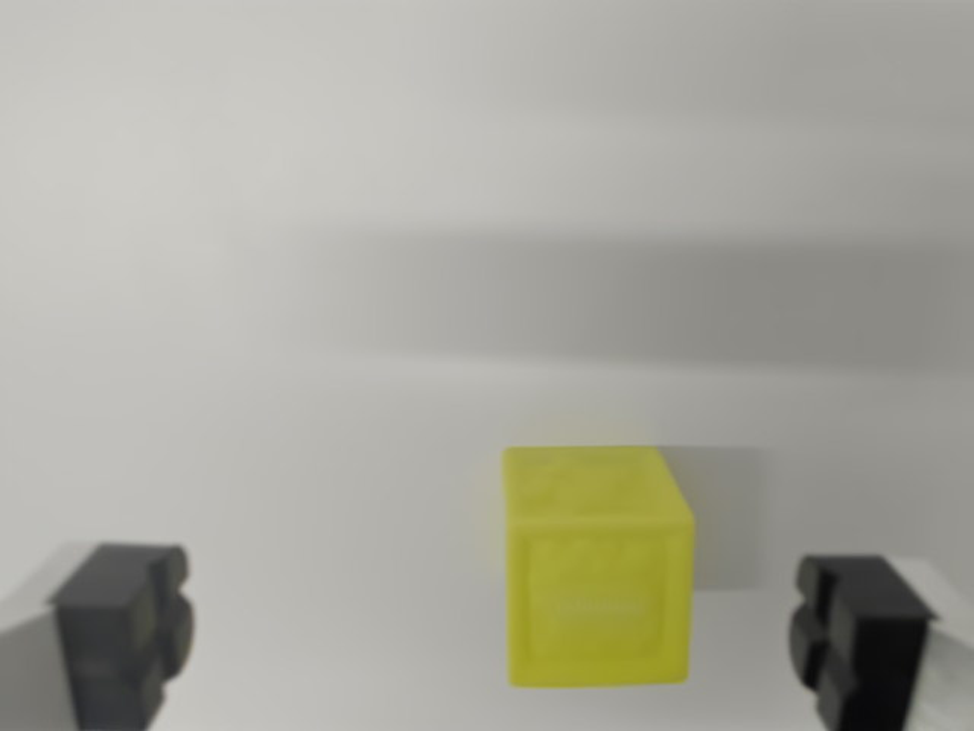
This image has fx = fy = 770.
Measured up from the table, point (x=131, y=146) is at 0 cm.
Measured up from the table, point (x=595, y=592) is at 5 cm.
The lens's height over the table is 25 cm.
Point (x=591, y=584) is 5 cm above the table.
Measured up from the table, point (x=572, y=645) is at 5 cm.
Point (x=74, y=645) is 17 cm above the table.
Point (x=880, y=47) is 0 cm above the table.
